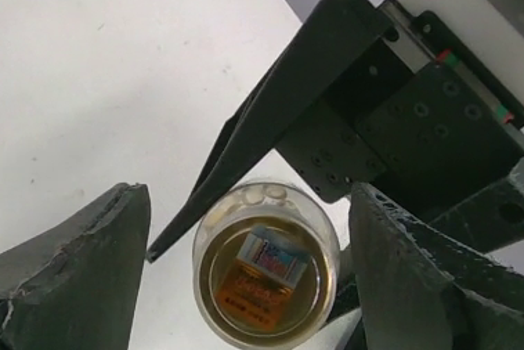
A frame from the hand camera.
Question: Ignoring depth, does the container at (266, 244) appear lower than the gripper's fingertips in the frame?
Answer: Yes.

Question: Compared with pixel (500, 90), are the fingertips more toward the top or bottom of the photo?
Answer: The fingertips are nearer the bottom of the photo than pixel (500, 90).

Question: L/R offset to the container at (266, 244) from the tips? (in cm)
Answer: For the container: 0.5 cm to the right.

